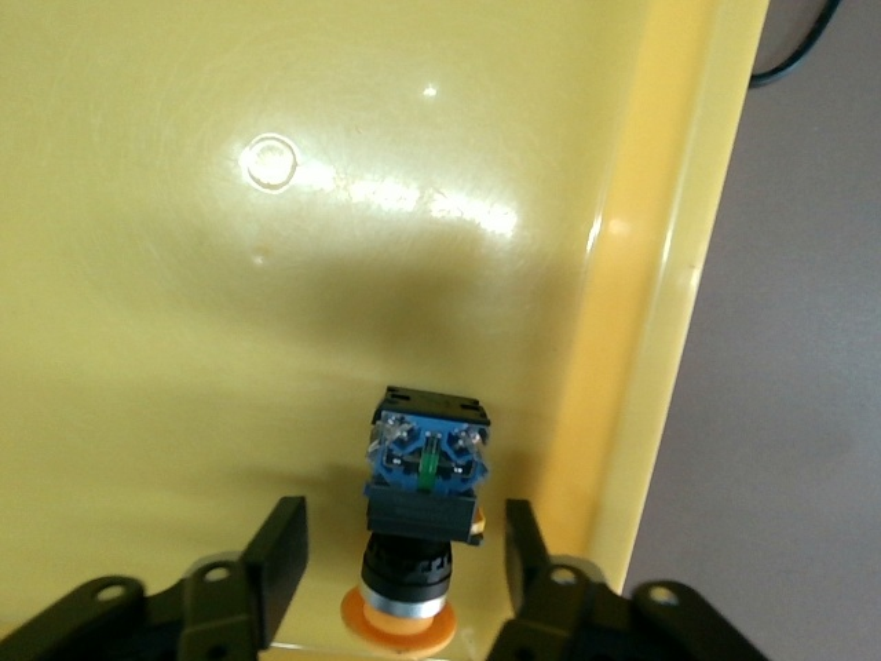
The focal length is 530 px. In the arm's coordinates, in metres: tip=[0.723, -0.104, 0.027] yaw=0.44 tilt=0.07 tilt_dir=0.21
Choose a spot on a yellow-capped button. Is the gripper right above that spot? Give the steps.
Yellow-capped button: at (424, 482)
Going straight down, the gripper lands at: (408, 526)
Offset right in the image ~ 0.005 m
Offset up in the image ~ 0.014 m
Image right, in the arm's axes = (cos(yaw), sin(yaw)) = (cos(0.44), sin(0.44)) = (0.905, 0.426)
Image up, in the arm's axes = (-sin(yaw), cos(yaw)) = (-0.426, 0.905)
Move = offset right * image right + offset up * image up = 0.005 * (0.905, 0.426) + 0.014 * (-0.426, 0.905) = (-0.001, 0.015) m
Goal = tip + move = (0.723, -0.104) + (-0.001, 0.015) = (0.722, -0.089) m
Distance to move = sqrt((-0.001)**2 + 0.015**2) = 0.015 m
Lined up (within 0.02 m)? 0.015 < 0.02, so yes
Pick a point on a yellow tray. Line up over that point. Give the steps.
Yellow tray: at (277, 277)
Going straight down, the gripper lands at: (408, 526)
Offset right in the image ~ -0.042 m
Offset up in the image ~ 0.076 m
Image right, in the arm's axes = (cos(yaw), sin(yaw)) = (cos(0.44), sin(0.44)) = (0.905, 0.426)
Image up, in the arm's axes = (-sin(yaw), cos(yaw)) = (-0.426, 0.905)
Move = offset right * image right + offset up * image up = -0.042 * (0.905, 0.426) + 0.076 * (-0.426, 0.905) = (-0.070, 0.051) m
Goal = tip + move = (0.723, -0.104) + (-0.070, 0.051) = (0.653, -0.053) m
Distance to move = sqrt((-0.070)**2 + 0.051**2) = 0.087 m
Lined up already (within 0.02 m)? 0.087 >= 0.02, so no
